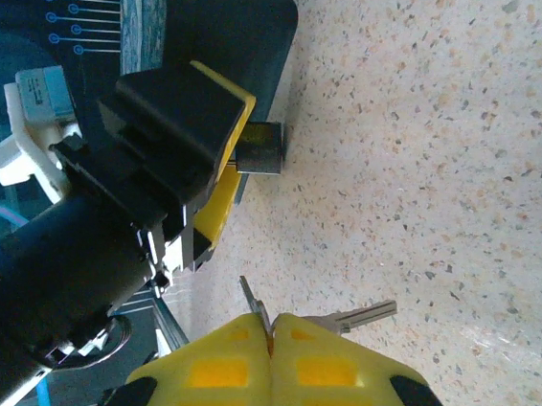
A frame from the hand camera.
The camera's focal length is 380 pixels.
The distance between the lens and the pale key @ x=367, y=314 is 0.114m.
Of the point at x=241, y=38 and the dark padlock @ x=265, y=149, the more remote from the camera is the dark padlock @ x=265, y=149.
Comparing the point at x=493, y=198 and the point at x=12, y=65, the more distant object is the point at x=12, y=65.
